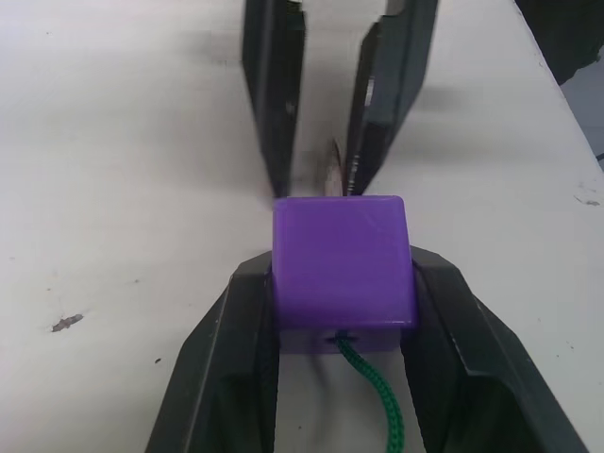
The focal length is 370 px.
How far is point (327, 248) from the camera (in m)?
0.078
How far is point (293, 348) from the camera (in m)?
0.086
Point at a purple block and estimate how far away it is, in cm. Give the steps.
Position in the image: (343, 271)
Opposite edges: (273, 276), (412, 272)
Apparent span = sqrt((412 - 273)**2 + (276 - 272)**2) = 139 px
Actual span ~ 2.8 cm
Distance = focal length * actual span / apparent span = 370 * 2.8 / 139 = 7.5 cm
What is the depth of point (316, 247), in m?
0.078
